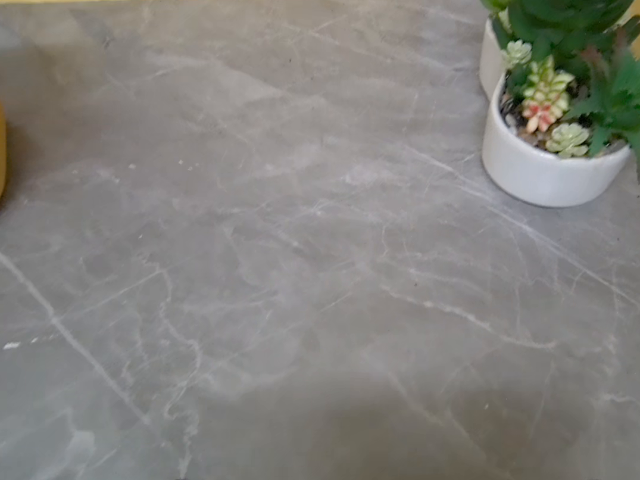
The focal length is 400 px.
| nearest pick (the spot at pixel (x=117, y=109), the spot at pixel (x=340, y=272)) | spot at pixel (x=340, y=272) |
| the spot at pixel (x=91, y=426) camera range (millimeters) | 178 |
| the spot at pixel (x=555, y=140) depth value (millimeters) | 196 |
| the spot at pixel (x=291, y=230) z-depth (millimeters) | 235 |
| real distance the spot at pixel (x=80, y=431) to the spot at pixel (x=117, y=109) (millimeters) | 217 |
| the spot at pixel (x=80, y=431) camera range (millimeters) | 177 |
